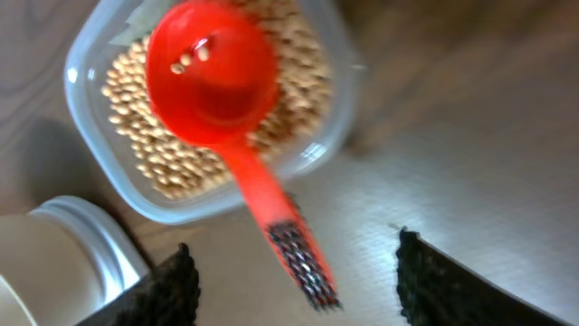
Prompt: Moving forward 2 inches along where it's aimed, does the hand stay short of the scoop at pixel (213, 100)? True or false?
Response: True.

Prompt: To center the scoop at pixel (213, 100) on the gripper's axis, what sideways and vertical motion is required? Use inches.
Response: It's 1.5 inches left and 1.4 inches up in the gripper's frame.

